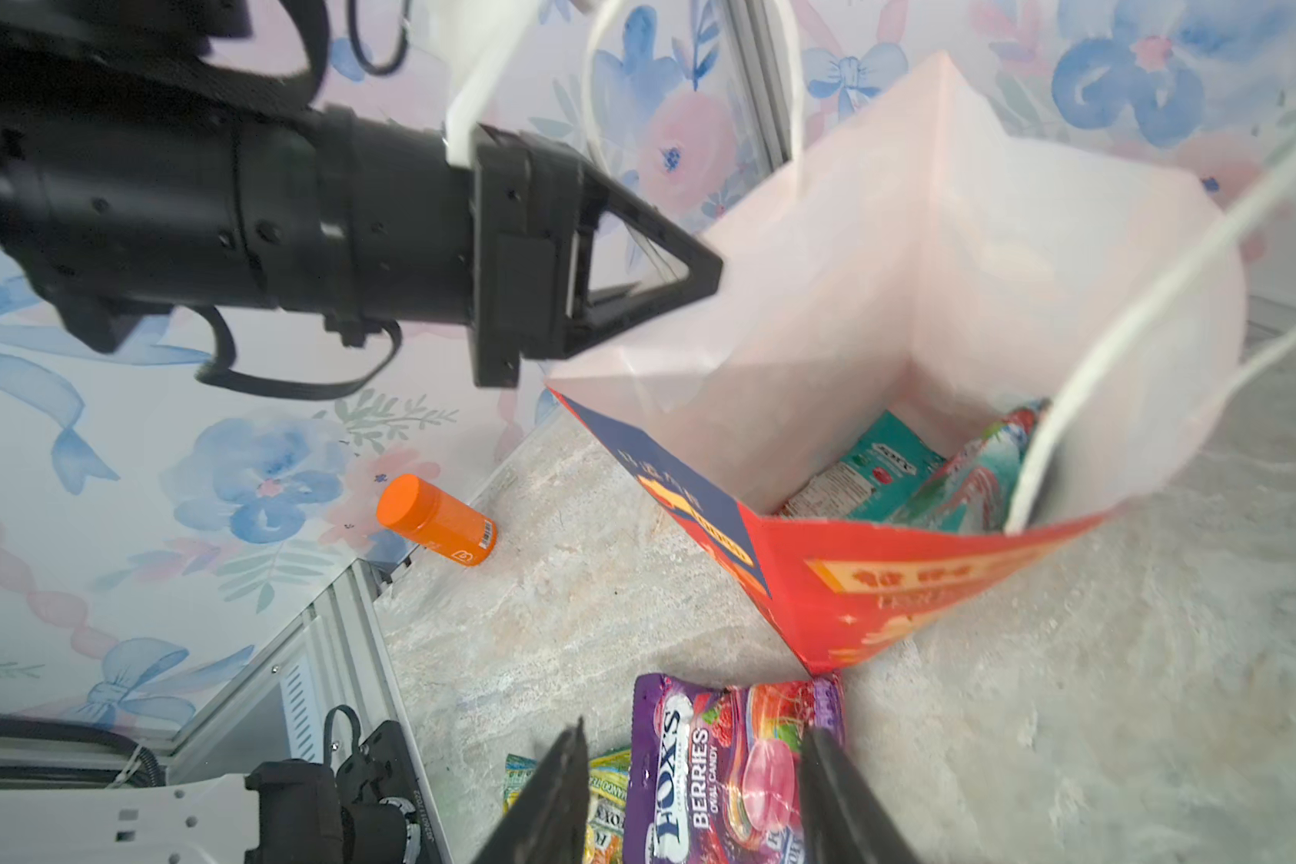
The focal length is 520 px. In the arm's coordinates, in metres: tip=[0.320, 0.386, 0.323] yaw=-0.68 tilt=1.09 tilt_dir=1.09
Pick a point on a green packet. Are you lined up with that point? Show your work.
Green packet: pixel (890, 463)
Going straight down, the gripper lands at: (857, 804)
Error right in the image: about 0.065 m
Error up in the image: about 0.216 m
Image right, in the arm's axes = (cos(yaw), sin(yaw)) = (cos(-0.68), sin(-0.68)) = (0.778, -0.629)
Image up, in the arm's axes = (-sin(yaw), cos(yaw)) = (0.629, 0.778)
Move = error right * image right + error up * image up = 0.065 * (0.778, -0.629) + 0.216 * (0.629, 0.778) = (0.186, 0.127) m
Target = tip + move = (0.320, 0.386) + (0.186, 0.127) = (0.506, 0.513) m
Length of the move = sqrt(0.186^2 + 0.127^2) = 0.225 m
Lined up (within 0.02 m)? 0.225 >= 0.02, so no
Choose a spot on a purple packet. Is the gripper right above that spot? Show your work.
Purple packet: pixel (716, 843)
Going straight down, the gripper lands at: (857, 804)
Error right in the image: about -0.085 m
Error up in the image: about -0.019 m
Image right, in the arm's axes = (cos(yaw), sin(yaw)) = (cos(-0.68), sin(-0.68)) = (0.778, -0.629)
Image up, in the arm's axes = (-sin(yaw), cos(yaw)) = (0.629, 0.778)
Move = error right * image right + error up * image up = -0.085 * (0.778, -0.629) + (-0.019) * (0.629, 0.778) = (-0.078, 0.039) m
Target = tip + move = (0.320, 0.386) + (-0.078, 0.039) = (0.242, 0.425) m
Length of the move = sqrt((-0.078)^2 + 0.039^2) = 0.087 m
Lined up (within 0.02 m)? 0.087 >= 0.02, so no
